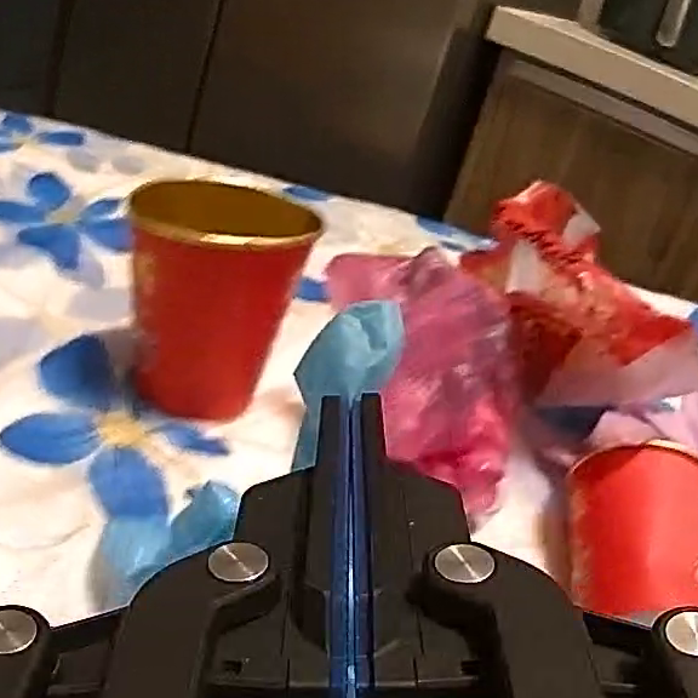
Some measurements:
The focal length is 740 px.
Question: Which lies at the greater depth: the crumpled blue plastic bag at (353, 345) or the red cup at (216, 302)?
Answer: The red cup.

Question: Is the red cup at (216, 302) small enough across to fit a 3 cm opening? Yes or no?
Answer: No.

Question: Measure the red cup at (216, 302) for me, longest side. (Unit: cm)
Answer: Approximately 9.6 cm.

Question: How far is the crumpled blue plastic bag at (353, 345) located from the red cup at (216, 302) (cm)?
Answer: Approximately 13.9 cm.

